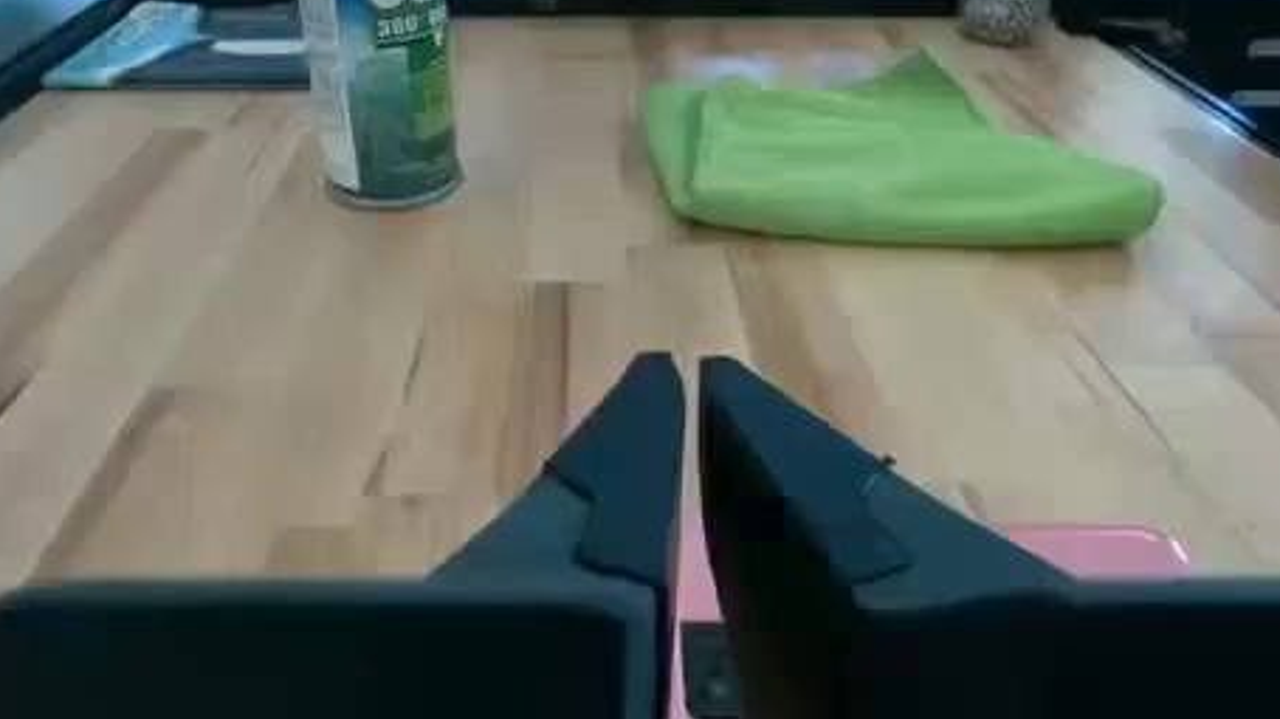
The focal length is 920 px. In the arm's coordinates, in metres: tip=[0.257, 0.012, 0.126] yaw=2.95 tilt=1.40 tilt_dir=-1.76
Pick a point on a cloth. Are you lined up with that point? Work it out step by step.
Cloth: pixel (869, 164)
Going straight down, the gripper lands: below the image
Gap right in the image ≈ 0.117 m
Gap up in the image ≈ 0.334 m
Image right, in the arm's axes = (cos(yaw), sin(yaw)) = (cos(2.95), sin(2.95)) = (-0.982, 0.190)
Image up, in the arm's axes = (-sin(yaw), cos(yaw)) = (-0.190, -0.982)
Move = gap right × image right + gap up × image up = 0.117 × (-0.982, 0.190) + 0.334 × (-0.190, -0.982) = (-0.178, -0.306) m
Goal = tip + move = (0.257, 0.012) + (-0.178, -0.306) = (0.079, -0.294) m
Length of the move = √((-0.178)² + (-0.306)²) = 0.354 m
Lined up (within 0.02 m)? 0.354 ≥ 0.02, so no
